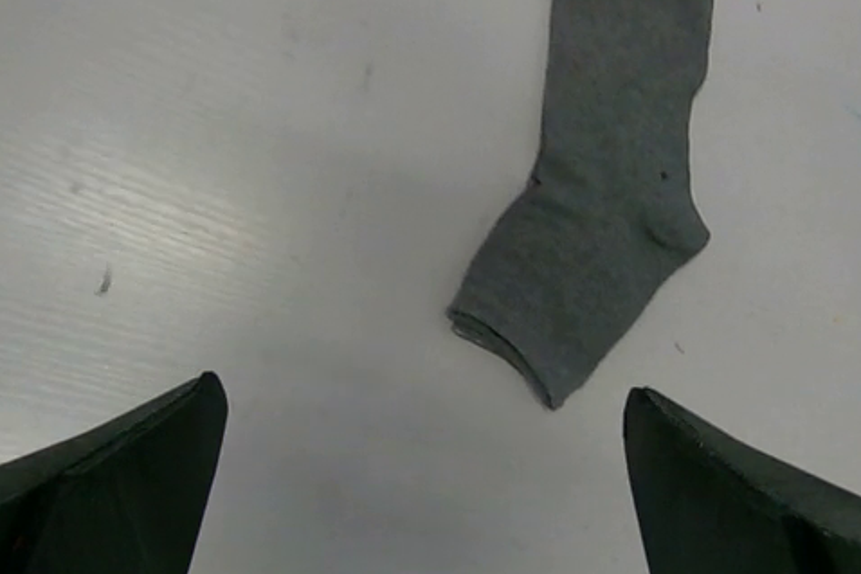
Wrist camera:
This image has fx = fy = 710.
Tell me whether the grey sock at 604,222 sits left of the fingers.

no

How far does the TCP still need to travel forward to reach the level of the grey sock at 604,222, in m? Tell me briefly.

0.179 metres along the approach axis.

